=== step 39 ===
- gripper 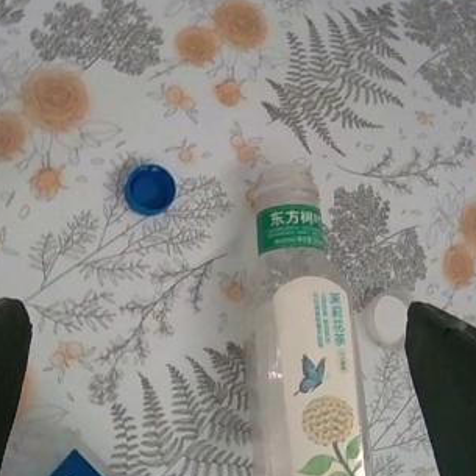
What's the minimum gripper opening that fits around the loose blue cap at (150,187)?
Close to 3.2 cm.
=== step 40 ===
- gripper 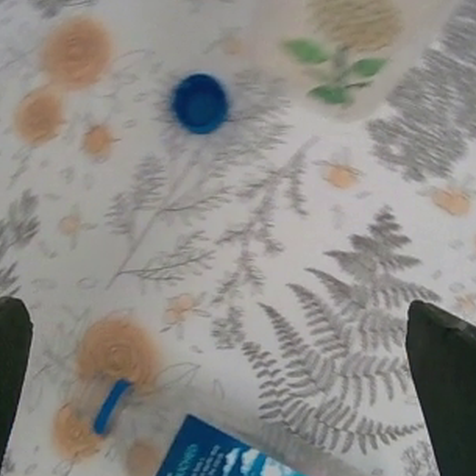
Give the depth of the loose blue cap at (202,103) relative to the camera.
The depth is 32.7 cm.
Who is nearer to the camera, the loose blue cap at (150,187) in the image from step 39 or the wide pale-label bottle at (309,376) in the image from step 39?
The wide pale-label bottle is closer to the camera.
